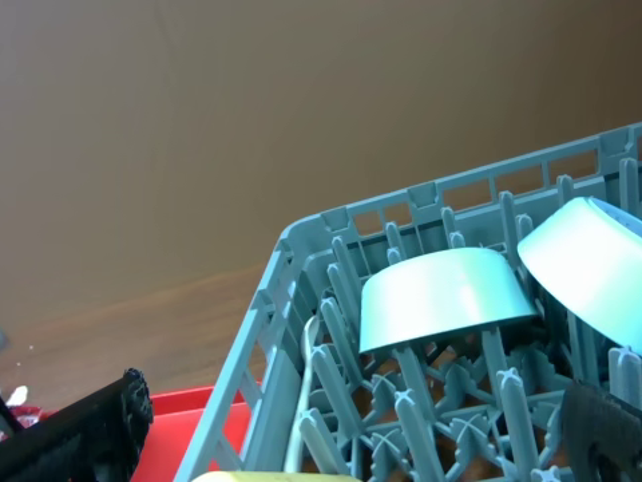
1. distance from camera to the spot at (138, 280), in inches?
28.1
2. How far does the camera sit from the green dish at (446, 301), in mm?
245
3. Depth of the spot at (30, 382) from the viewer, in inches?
23.4
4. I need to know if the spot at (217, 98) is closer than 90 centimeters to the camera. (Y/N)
Y.
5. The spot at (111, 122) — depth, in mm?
611
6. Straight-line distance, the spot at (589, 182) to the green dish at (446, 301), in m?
0.248
